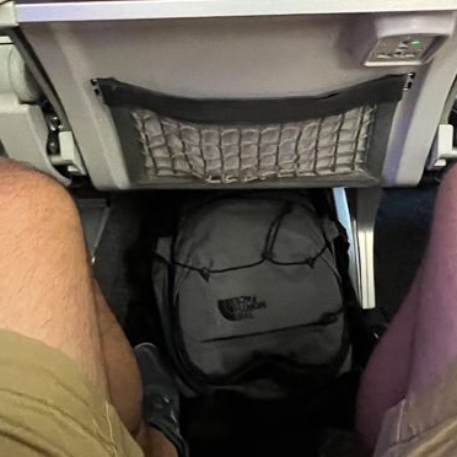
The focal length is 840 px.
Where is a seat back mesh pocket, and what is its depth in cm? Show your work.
Pixel: (254, 135)
Endpoints: (119, 135), (386, 135)
Apparent span = 386 - 119 = 267 px
Actual span ≈ 31.5 cm
Distance from the camera = focal length × actual span / apparent span = 840 × 31.5 / 267 = 99.1 cm
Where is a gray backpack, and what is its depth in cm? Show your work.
Pixel: (253, 296)
Endpoints: (221, 200), (286, 394)
Apparent span = √((286 - 221)² + (394 - 200)²) = 205 px
Actual span ≈ 29.8 cm
Distance from the camera = focal length × actual span / apparent span = 840 × 29.8 / 205 = 122.1 cm
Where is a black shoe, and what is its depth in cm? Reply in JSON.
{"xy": [165, 412], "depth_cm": 111.5}
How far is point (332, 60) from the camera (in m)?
0.881
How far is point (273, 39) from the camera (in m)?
0.853
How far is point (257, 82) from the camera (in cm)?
91.3
